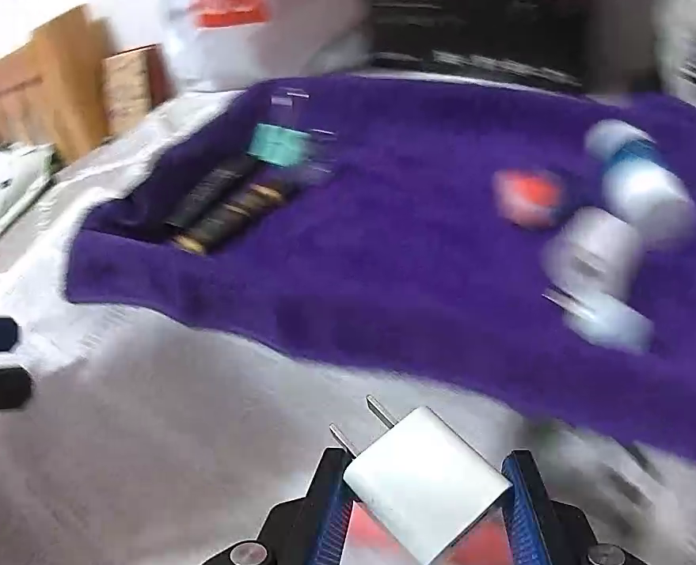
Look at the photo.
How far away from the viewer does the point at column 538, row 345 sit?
roughly 148 mm
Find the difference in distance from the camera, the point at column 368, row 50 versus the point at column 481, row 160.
roughly 158 mm
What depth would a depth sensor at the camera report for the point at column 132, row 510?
roughly 167 mm
